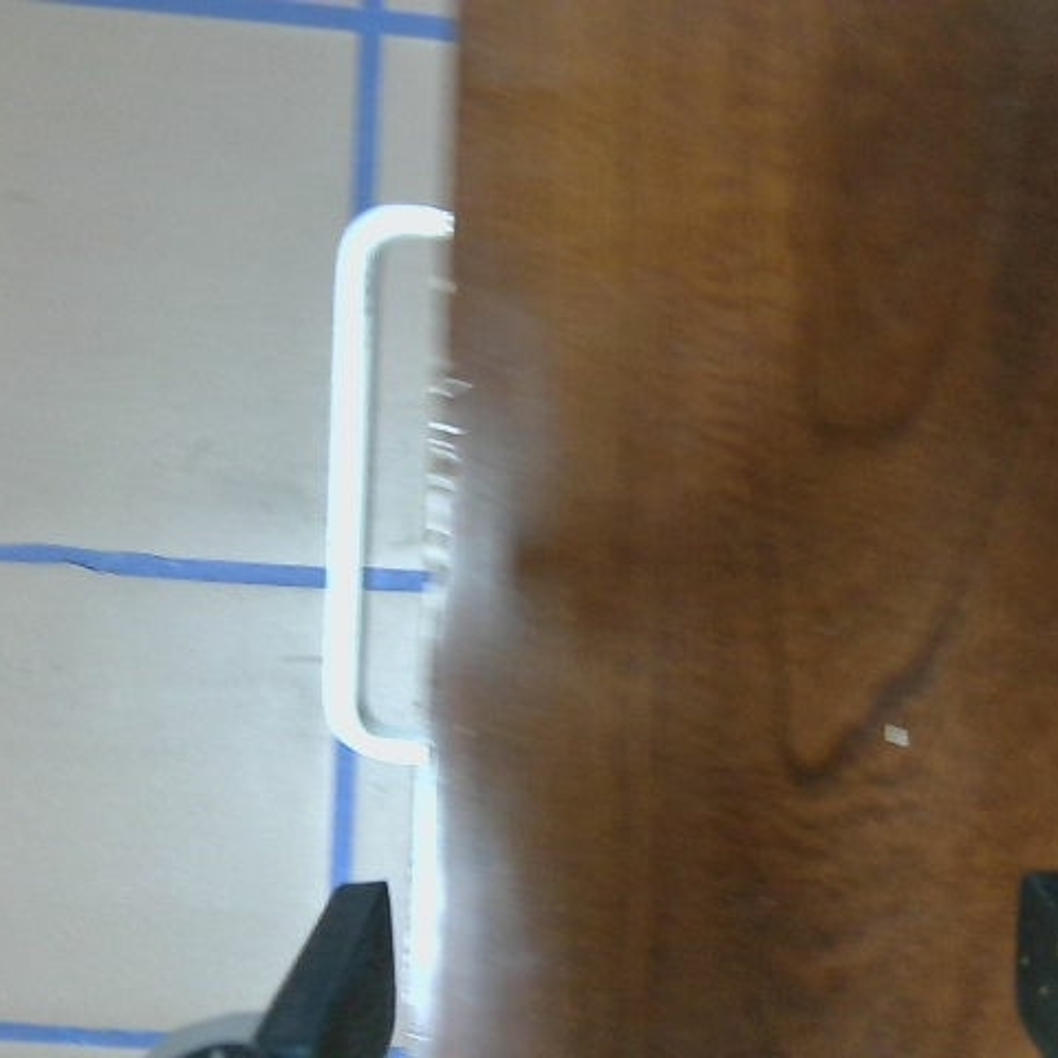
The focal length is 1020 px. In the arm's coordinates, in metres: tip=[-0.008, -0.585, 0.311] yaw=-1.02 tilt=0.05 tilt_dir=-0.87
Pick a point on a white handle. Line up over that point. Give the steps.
White handle: pixel (360, 483)
Spot straight below the gripper: (648, 713)
Gap right in the image ≈ -0.113 m
Gap up in the image ≈ 0.051 m
Image right, in the arm's axes = (cos(yaw), sin(yaw)) = (cos(-1.02), sin(-1.02)) = (0.523, -0.852)
Image up, in the arm's axes = (-sin(yaw), cos(yaw)) = (0.852, 0.523)
Move = gap right × image right + gap up × image up = -0.113 × (0.523, -0.852) + 0.051 × (0.852, 0.523) = (-0.016, 0.123) m
Goal = tip + move = (-0.008, -0.585) + (-0.016, 0.123) = (-0.024, -0.462) m
Distance to move = √((-0.016)² + 0.123²) = 0.124 m
Lined up before moving (within 0.02 m)? 0.124 ≥ 0.02, so no
